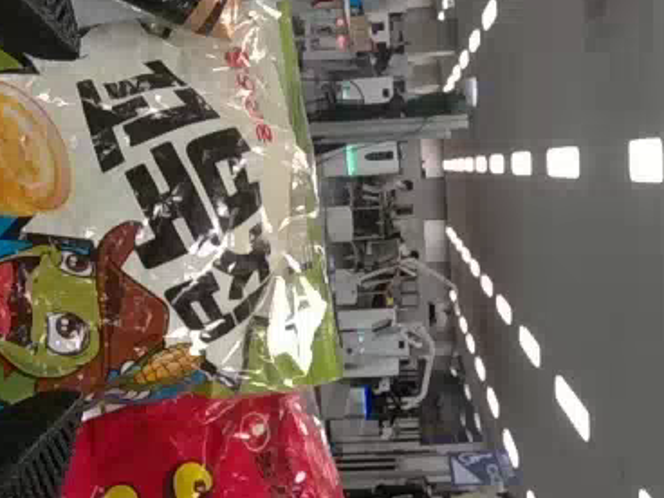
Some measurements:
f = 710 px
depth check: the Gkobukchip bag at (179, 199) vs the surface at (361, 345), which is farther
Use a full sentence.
Of the Gkobukchip bag at (179, 199) and the surface at (361, 345), the more remote from the camera is the surface at (361, 345).
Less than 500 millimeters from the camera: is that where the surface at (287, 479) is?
Yes.
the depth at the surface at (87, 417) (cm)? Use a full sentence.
The surface at (87, 417) appears at a camera distance of 29.1 centimeters.
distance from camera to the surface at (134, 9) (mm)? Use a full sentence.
The estimated depth of the surface at (134, 9) from the camera is 280 millimeters.
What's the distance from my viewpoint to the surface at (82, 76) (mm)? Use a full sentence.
The distance from the camera to the surface at (82, 76) is 253 millimeters.
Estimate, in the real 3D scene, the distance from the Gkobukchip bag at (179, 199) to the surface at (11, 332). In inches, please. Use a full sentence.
The Euclidean distance from the Gkobukchip bag at (179, 199) to the surface at (11, 332) measures 2.8 inches.
